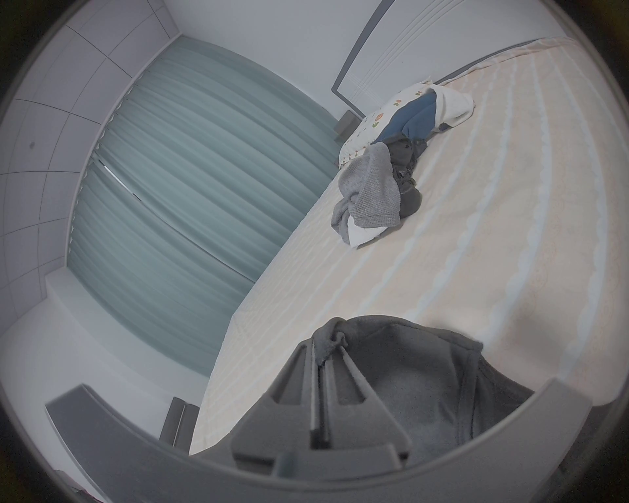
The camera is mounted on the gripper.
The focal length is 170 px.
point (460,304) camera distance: 13 centimeters
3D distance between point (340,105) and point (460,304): 165 centimeters
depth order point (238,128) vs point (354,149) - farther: point (238,128)
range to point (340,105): 116 centimeters
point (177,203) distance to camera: 124 centimeters
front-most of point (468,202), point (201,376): point (468,202)
